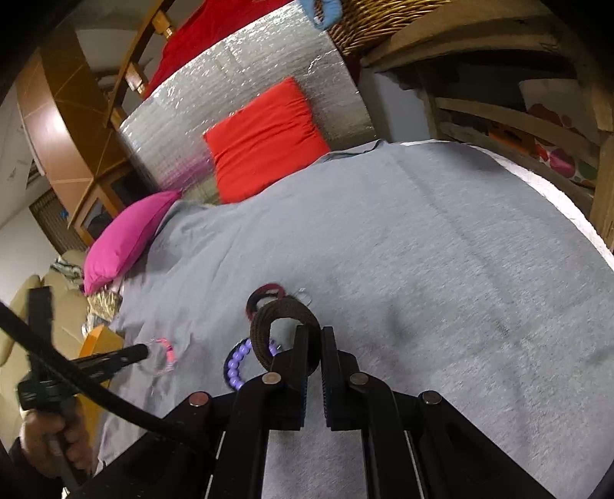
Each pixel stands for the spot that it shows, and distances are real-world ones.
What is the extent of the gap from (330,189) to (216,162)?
1.951 ft

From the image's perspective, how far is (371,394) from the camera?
0.225 feet

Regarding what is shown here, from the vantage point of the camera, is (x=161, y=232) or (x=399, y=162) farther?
(x=161, y=232)

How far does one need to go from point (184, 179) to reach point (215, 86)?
44.1 centimetres

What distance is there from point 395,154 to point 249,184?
0.469 metres

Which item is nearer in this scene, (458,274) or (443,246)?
(458,274)

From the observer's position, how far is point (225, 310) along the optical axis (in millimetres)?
276

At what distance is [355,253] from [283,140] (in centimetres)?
57.5

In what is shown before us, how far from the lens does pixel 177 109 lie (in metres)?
0.676

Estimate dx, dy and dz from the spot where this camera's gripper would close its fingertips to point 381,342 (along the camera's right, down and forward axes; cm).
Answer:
(5.2, 1.8, 3.6)

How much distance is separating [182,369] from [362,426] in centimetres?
24.9

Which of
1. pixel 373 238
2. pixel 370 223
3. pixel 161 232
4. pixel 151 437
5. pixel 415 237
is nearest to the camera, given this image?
pixel 151 437

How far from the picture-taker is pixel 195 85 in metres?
0.621

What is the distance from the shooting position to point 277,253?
0.315 m

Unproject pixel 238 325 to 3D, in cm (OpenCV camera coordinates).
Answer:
(-7.9, 6.0, 24.6)

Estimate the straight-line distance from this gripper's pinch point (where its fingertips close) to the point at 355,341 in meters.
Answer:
0.061

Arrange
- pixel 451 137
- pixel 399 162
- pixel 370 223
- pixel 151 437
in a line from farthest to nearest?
pixel 451 137
pixel 399 162
pixel 370 223
pixel 151 437

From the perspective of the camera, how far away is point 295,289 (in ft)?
0.814

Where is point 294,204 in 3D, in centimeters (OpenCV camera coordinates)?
(-2.8, -11.8, 41.2)

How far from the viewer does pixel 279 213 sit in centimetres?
40.9

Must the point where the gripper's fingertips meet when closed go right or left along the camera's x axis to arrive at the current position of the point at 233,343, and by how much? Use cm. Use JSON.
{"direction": "left", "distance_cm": 8.2}

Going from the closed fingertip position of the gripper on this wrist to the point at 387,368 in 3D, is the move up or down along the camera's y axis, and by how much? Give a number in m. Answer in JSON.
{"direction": "down", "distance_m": 0.032}

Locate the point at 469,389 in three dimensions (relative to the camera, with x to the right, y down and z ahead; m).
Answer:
(0.100, 0.075, 0.110)

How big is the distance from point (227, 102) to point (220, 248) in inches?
25.98

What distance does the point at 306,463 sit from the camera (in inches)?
4.70

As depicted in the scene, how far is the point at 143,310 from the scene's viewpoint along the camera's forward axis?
1.426ft

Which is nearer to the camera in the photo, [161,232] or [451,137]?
[161,232]
